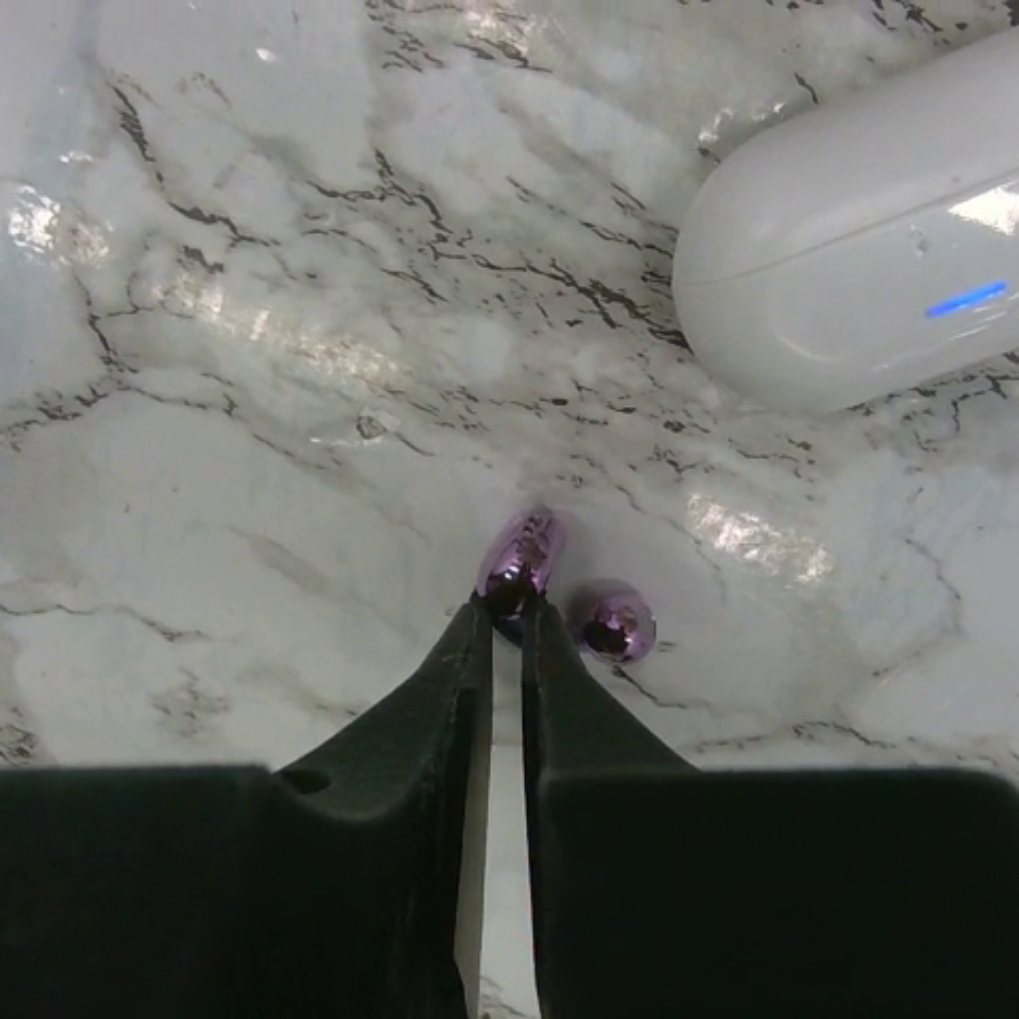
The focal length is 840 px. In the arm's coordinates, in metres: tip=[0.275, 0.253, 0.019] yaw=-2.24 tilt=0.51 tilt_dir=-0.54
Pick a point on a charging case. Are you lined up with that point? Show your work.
Charging case: at (937, 221)
Going straight down, the gripper lands at: (514, 608)
Gap right in the image ≈ 0.057 m
Gap up in the image ≈ 0.068 m
Image right, in the arm's axes = (cos(yaw), sin(yaw)) = (cos(-2.24), sin(-2.24)) = (-0.620, -0.784)
Image up, in the arm's axes = (-sin(yaw), cos(yaw)) = (0.784, -0.620)
Move = gap right · image right + gap up · image up = 0.057 · (-0.620, -0.784) + 0.068 · (0.784, -0.620) = (0.018, -0.087) m
Target = tip + move = (0.275, 0.253) + (0.018, -0.087) = (0.293, 0.166) m
Length of the move = √(0.018² + (-0.087)²) = 0.089 m
Lined up (within 0.02 m)? 0.089 ≥ 0.02, so no
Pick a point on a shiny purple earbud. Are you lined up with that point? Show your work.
Shiny purple earbud: at (612, 620)
Going straight down, the gripper lands at: (514, 608)
Gap right in the image ≈ 0.018 m
Gap up in the image ≈ 0.000 m
Image right, in the arm's axes = (cos(yaw), sin(yaw)) = (cos(-2.24), sin(-2.24)) = (-0.620, -0.784)
Image up, in the arm's axes = (-sin(yaw), cos(yaw)) = (0.784, -0.620)
Move = gap right · image right + gap up · image up = 0.018 · (-0.620, -0.784) + 0.000 · (0.784, -0.620) = (-0.011, -0.014) m
Target = tip + move = (0.275, 0.253) + (-0.011, -0.014) = (0.264, 0.239) m
Length of the move = √((-0.011)² + (-0.014)²) = 0.018 m
Lined up (within 0.02 m)? 0.018 < 0.02, so yes
